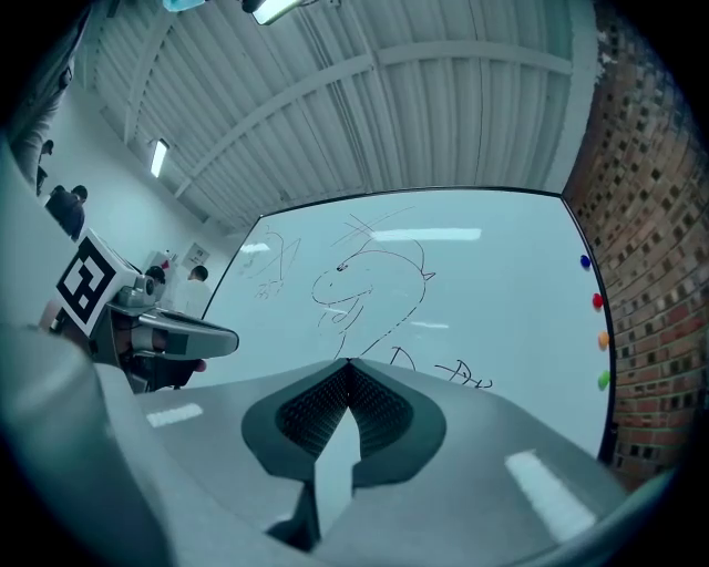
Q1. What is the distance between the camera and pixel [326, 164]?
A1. The depth is 160.9 cm.

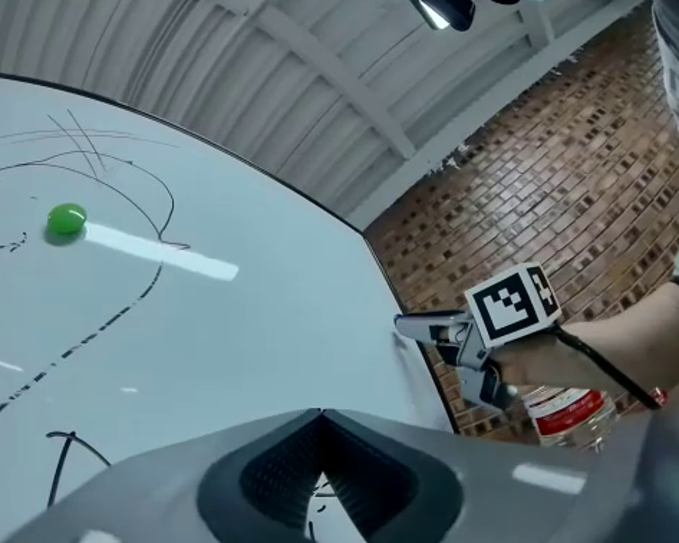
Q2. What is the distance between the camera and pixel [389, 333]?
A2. The depth is 31.6 cm.

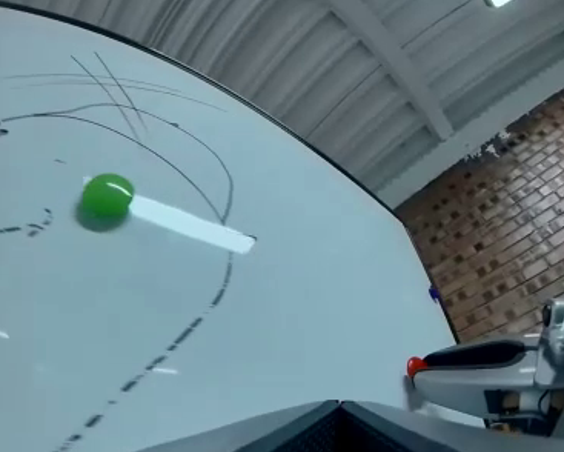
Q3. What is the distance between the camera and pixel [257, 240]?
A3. The depth is 17.7 cm.

